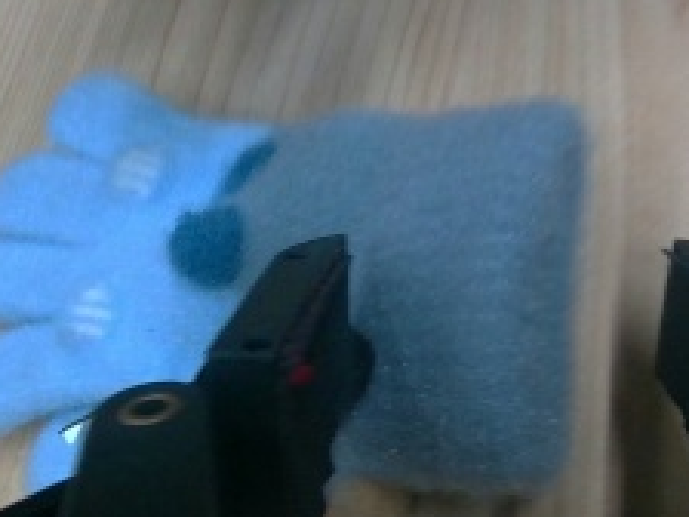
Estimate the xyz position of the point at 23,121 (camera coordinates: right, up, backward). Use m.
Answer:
(-0.083, 0.036, -0.188)

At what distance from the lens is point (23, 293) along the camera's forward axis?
0.462ft

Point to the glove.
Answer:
(410, 281)

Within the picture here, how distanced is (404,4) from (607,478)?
0.363ft

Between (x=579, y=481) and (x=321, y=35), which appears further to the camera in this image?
(x=321, y=35)

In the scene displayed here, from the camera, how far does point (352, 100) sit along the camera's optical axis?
0.489ft

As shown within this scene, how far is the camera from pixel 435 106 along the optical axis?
140 mm

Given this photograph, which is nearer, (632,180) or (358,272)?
(358,272)

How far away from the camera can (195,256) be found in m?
0.122

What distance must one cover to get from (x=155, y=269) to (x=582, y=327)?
0.078 m

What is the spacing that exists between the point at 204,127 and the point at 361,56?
4.0 centimetres

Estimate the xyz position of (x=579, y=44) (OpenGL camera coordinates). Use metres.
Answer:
(0.048, 0.044, -0.132)

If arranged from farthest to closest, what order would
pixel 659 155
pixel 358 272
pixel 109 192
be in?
pixel 109 192
pixel 659 155
pixel 358 272

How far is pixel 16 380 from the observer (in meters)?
0.135

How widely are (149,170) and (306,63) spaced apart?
4.6 cm

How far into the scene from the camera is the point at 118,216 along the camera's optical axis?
0.450 ft

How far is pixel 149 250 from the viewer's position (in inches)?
5.12

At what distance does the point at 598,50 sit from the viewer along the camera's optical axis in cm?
13.0
